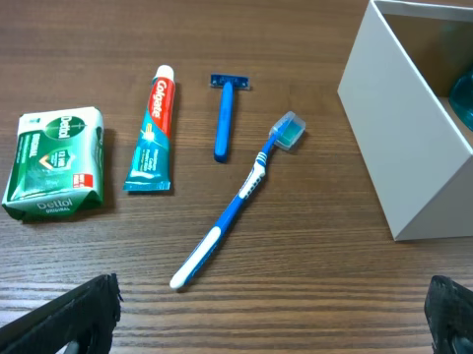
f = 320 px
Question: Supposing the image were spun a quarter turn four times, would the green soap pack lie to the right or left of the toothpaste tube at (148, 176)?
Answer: Left.

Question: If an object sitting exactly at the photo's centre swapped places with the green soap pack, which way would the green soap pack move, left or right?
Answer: Right.

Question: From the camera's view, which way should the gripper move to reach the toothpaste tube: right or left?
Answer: Left.

